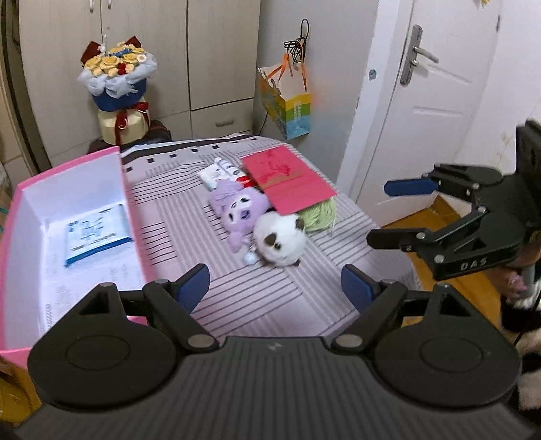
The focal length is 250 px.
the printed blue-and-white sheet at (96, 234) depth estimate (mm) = 325
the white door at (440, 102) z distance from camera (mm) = 847
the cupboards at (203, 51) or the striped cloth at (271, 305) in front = striped cloth
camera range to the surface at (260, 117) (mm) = 1328
